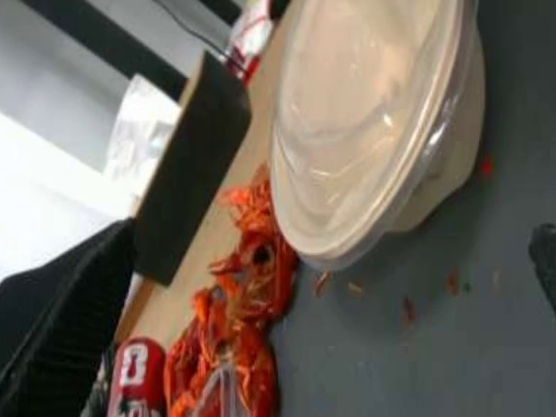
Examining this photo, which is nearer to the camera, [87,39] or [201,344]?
[201,344]

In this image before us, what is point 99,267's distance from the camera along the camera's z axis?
10.0cm

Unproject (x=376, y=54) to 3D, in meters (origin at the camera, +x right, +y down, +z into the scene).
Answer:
(0.061, -0.072, 0.297)

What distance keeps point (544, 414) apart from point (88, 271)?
16.0cm

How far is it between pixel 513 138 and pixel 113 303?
0.194 meters

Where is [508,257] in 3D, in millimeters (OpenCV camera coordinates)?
(100, 16, 204)

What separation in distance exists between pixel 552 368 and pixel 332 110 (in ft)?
0.583

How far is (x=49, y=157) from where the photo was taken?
69.2 cm

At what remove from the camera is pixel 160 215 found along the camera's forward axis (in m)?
0.626

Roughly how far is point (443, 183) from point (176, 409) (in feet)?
0.938

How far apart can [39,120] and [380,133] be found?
645 millimetres

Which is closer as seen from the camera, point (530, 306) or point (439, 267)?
point (530, 306)

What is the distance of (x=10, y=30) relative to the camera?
0.765m

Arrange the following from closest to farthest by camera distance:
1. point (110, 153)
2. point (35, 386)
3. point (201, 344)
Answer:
point (35, 386)
point (201, 344)
point (110, 153)

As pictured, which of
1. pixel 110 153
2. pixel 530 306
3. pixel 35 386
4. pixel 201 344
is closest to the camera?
pixel 35 386

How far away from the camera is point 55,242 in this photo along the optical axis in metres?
0.709

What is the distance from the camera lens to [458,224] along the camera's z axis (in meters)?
0.237

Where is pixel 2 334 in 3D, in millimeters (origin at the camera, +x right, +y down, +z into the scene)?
(-45, 16, 79)

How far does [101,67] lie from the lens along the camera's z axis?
2.829 feet

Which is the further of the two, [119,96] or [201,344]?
[119,96]

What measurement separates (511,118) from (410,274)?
0.254 ft

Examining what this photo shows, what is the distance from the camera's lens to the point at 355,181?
0.206 m

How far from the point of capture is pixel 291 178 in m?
0.266
